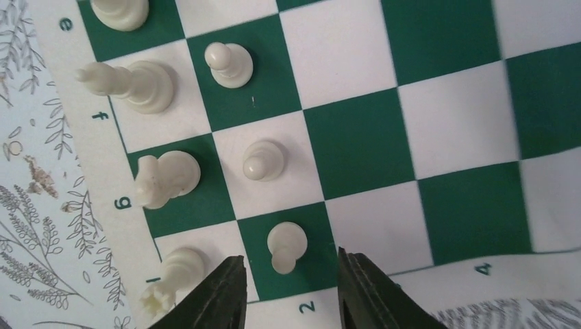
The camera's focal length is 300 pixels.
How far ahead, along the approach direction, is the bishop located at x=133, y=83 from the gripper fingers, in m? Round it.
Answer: 0.03 m
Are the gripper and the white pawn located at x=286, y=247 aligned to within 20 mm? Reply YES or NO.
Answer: YES
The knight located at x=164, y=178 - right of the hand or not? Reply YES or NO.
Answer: NO
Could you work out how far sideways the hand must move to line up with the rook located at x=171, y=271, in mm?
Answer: left by 50 mm
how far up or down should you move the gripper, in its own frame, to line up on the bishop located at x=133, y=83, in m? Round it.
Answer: up by 0.05 m
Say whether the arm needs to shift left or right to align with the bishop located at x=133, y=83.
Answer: left
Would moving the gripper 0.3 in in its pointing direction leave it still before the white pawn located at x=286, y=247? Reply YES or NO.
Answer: YES
